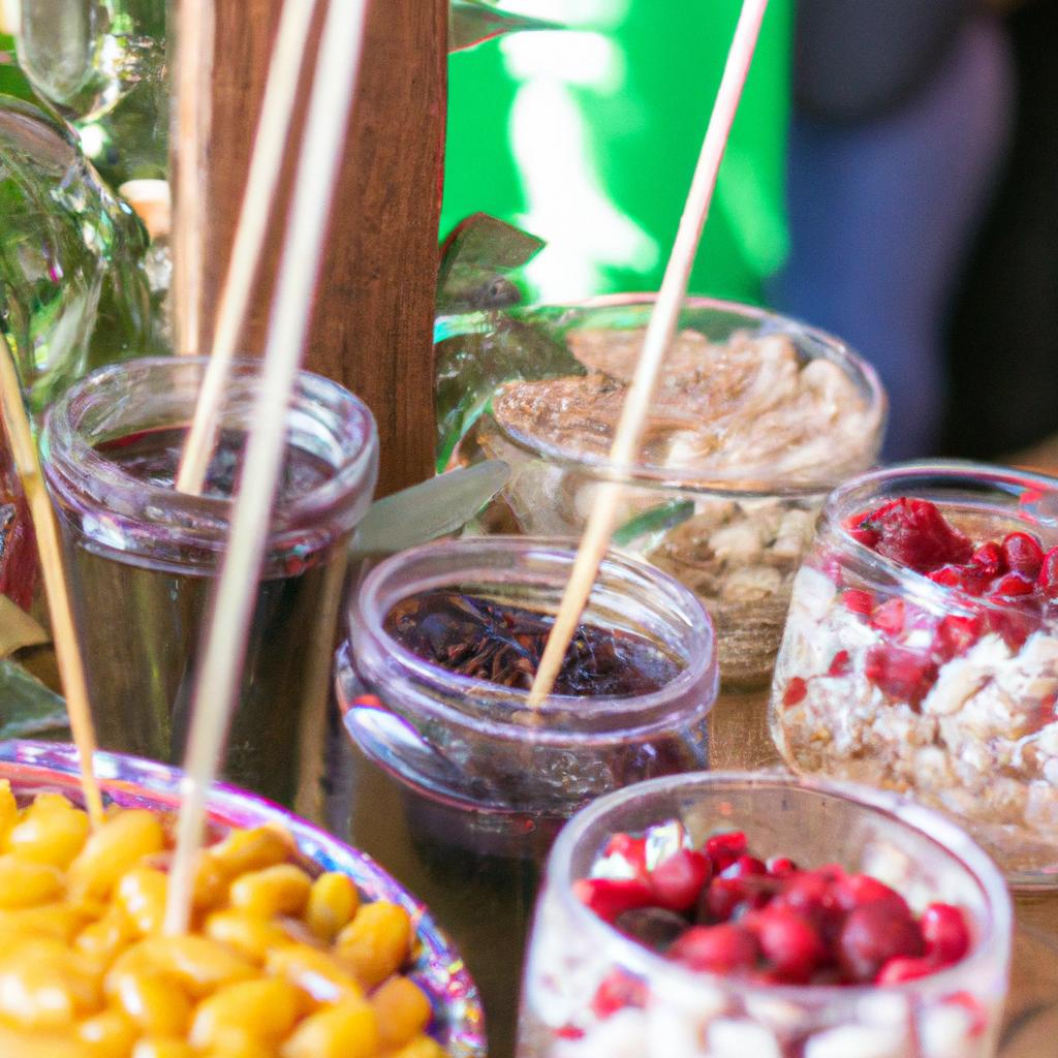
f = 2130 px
1. Could you tell me whether the clear glass cup near 184,550 would fit into a gap 20 centimeters wide?
[1] No
[2] Yes
[2]
2. Roughly how long would you say the clear glass cup near 184,550 is?
[1] 17.7 centimeters
[2] 9.7 centimeters
[3] 32.1 centimeters
[2]
3. What is the true length of the glass jar lip near 840,790, not its size in pixels?
[1] 7.8 centimeters
[2] 5.2 centimeters
[3] 11.9 centimeters
[1]
